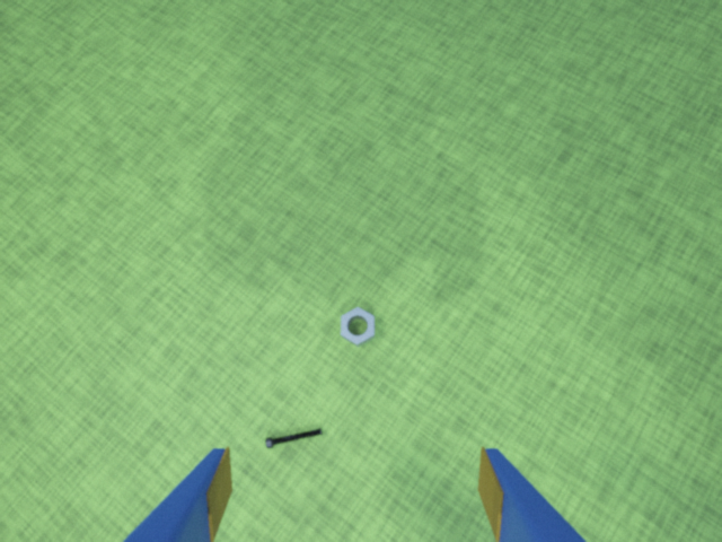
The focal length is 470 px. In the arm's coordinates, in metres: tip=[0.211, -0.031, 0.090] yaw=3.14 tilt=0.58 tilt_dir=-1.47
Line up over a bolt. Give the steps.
Bolt: at (291, 437)
Where the gripper would land: (368, 455)
Error right in the picture ≈ -0.043 m
Error up in the picture ≈ 0.010 m
Picture right, in the arm's axes = (cos(yaw), sin(yaw)) = (cos(3.14), sin(3.14)) = (-1.000, 0.002)
Picture up, in the arm's axes = (-sin(yaw), cos(yaw)) = (-0.002, -1.000)
Move = error right · picture right + error up · picture up = -0.043 · (-1.000, 0.002) + 0.010 · (-0.002, -1.000) = (0.043, -0.010) m
New position = tip + move = (0.211, -0.031) + (0.043, -0.010) = (0.254, -0.041) m
Length of the move = √(0.043² + (-0.010)²) = 0.044 m
Lined up to begin with (within 0.02 m)? 0.044 ≥ 0.02, so no
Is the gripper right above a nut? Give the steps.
Nut: at (350, 318)
Where the gripper would land: (368, 455)
Error right in the picture ≈ -0.010 m
Error up in the picture ≈ 0.076 m
Picture right, in the arm's axes = (cos(yaw), sin(yaw)) = (cos(3.14), sin(3.14)) = (-1.000, 0.002)
Picture up, in the arm's axes = (-sin(yaw), cos(yaw)) = (-0.002, -1.000)
Move = error right · picture right + error up · picture up = -0.010 · (-1.000, 0.002) + 0.076 · (-0.002, -1.000) = (0.010, -0.076) m
New position = tip + move = (0.211, -0.031) + (0.010, -0.076) = (0.221, -0.107) m
Length of the move = √(0.010² + (-0.076)²) = 0.077 m
Lined up (within 0.02 m)? 0.077 ≥ 0.02, so no
